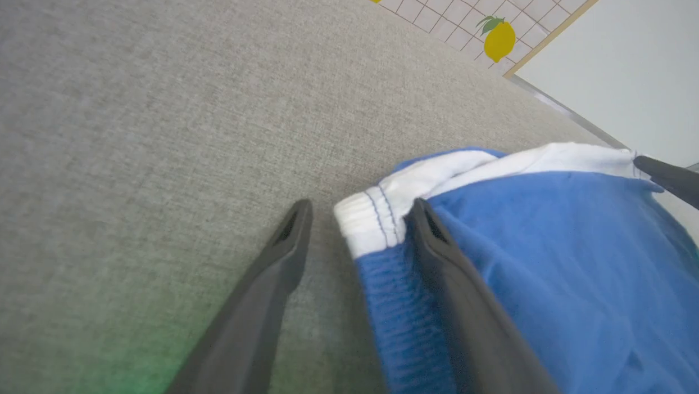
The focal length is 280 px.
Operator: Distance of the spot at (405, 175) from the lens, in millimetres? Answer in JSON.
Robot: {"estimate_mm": 110}
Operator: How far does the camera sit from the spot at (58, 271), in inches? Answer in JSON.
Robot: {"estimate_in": 2.6}
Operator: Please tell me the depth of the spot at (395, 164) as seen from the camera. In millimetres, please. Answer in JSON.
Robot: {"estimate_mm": 126}
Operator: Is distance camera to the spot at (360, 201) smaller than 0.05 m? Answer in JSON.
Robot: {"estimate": false}
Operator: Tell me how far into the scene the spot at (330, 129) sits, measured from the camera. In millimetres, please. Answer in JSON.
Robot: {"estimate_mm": 118}
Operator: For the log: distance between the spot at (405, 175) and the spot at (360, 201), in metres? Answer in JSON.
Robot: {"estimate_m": 0.027}
